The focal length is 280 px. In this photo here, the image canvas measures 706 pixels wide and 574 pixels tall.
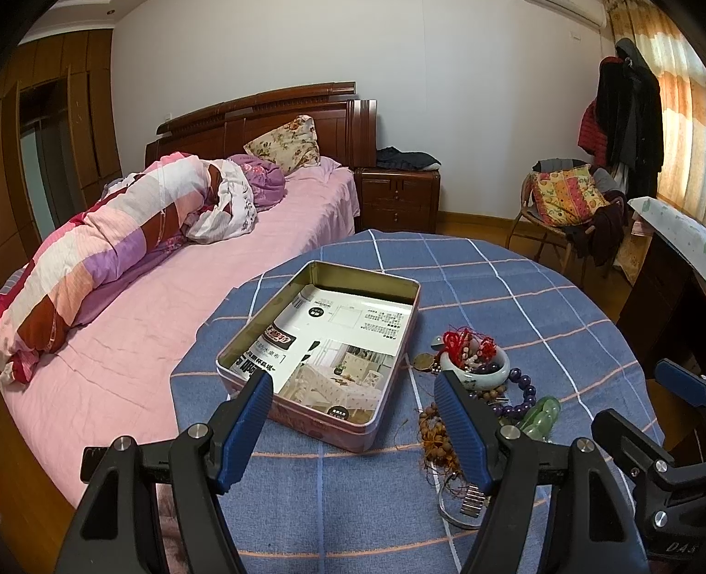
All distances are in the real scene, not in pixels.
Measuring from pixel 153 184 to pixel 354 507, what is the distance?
0.989m

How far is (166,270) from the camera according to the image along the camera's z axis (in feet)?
2.458

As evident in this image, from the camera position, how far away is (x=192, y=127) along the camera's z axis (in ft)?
5.750

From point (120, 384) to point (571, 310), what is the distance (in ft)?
2.651

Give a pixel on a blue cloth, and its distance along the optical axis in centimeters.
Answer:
[511,278], 39.7 centimeters

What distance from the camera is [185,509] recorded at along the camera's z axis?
39 millimetres

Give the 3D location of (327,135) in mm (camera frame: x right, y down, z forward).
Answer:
(-166, -988, 1657)

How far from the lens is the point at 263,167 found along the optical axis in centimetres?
119.0

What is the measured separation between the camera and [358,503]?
0.533 ft

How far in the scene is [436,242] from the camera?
49.0 cm

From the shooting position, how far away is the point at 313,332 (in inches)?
12.57

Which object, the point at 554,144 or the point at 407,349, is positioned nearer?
the point at 407,349

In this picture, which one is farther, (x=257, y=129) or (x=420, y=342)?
(x=257, y=129)

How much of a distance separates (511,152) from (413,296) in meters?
2.049

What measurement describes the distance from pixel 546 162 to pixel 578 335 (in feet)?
4.936

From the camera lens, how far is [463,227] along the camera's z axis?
2.004 m

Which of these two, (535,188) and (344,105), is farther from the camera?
(344,105)

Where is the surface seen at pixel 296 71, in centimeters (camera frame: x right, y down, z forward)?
(-40.4, -156.3, 158.4)
